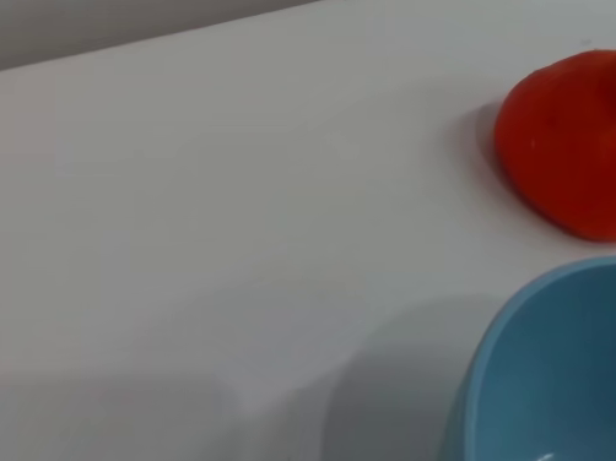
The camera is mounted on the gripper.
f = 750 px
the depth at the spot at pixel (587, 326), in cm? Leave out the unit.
23.0
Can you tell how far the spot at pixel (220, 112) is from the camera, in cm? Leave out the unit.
31.8
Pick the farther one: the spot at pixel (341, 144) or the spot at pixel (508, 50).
spot at pixel (508, 50)
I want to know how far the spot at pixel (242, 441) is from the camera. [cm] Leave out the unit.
23.5
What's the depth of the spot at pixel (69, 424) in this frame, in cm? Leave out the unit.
22.4
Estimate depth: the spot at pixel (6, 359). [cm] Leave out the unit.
23.0
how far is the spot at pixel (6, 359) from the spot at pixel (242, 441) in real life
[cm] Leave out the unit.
7.7
